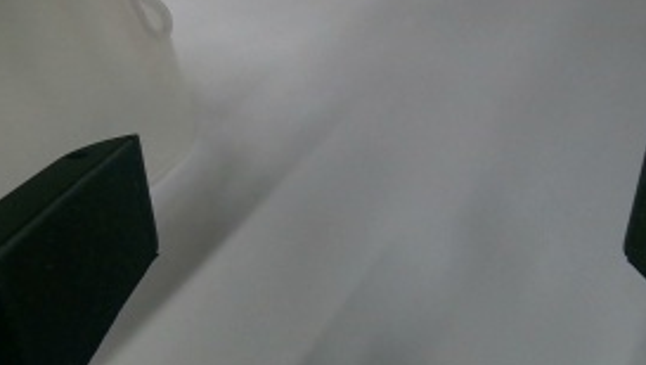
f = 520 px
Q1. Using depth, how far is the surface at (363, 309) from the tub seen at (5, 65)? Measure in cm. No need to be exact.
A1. Somewhere around 11 cm.

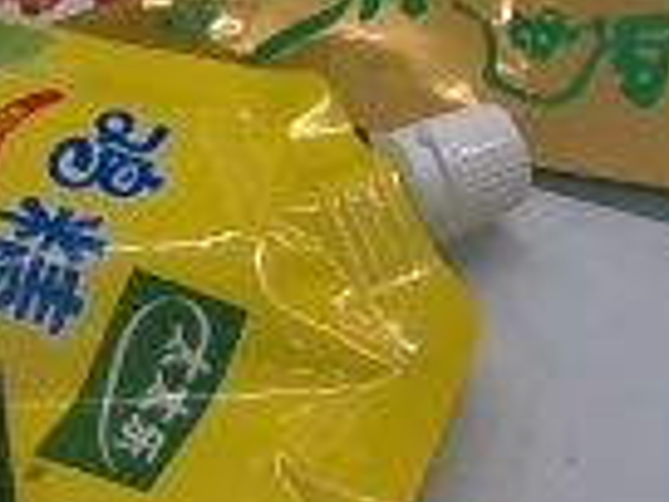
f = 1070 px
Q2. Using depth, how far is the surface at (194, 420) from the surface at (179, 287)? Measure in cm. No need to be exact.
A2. Somewhere around 2 cm.

